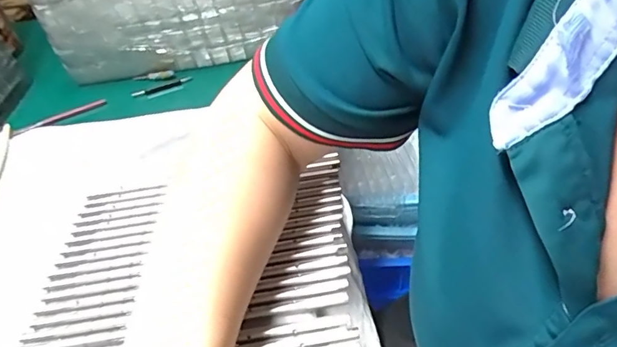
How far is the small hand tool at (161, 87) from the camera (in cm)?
51.1
